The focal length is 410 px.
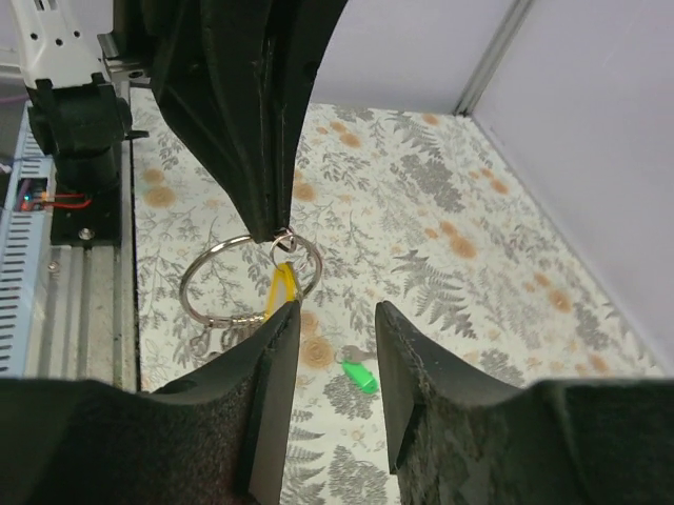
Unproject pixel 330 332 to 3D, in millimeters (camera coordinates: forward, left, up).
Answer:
(486, 12, -89)

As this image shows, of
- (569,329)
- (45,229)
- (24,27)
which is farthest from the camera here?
(569,329)

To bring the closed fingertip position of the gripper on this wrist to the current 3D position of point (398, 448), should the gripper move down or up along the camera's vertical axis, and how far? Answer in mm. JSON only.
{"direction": "down", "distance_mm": 22}

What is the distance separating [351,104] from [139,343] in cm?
67.7

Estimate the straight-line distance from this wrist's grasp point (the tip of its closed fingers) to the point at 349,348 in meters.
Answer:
0.341

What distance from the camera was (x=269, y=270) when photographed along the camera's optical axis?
0.515 meters

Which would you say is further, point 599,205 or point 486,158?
point 486,158

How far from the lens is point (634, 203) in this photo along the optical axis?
660 mm

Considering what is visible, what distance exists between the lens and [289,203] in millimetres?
190

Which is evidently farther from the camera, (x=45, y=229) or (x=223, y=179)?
(x=45, y=229)

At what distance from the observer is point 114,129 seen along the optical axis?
1.409ft

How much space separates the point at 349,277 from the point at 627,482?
51.7 cm

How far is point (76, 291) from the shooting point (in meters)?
0.428

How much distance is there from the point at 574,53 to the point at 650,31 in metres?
0.124

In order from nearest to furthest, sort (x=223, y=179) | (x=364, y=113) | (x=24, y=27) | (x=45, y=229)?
(x=223, y=179) < (x=24, y=27) < (x=45, y=229) < (x=364, y=113)

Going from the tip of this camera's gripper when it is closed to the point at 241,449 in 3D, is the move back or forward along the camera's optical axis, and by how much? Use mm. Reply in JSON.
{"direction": "back", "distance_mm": 90}

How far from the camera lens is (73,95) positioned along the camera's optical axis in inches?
15.52

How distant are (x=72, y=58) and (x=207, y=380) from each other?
0.436m

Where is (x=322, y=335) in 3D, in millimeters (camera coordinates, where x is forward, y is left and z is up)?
(481, 21, -91)

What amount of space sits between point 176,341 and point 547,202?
0.713 meters

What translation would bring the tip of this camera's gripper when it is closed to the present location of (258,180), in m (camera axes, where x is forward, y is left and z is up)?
(0.023, 0.034, 0.051)

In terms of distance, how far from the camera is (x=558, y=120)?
30.43 inches

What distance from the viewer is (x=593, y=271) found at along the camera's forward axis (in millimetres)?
716

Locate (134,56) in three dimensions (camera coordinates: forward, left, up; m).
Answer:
(0.169, 0.086, 0.083)

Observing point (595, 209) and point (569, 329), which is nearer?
point (569, 329)

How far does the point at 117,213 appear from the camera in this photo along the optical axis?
0.493 m

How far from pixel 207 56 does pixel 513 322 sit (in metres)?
0.559
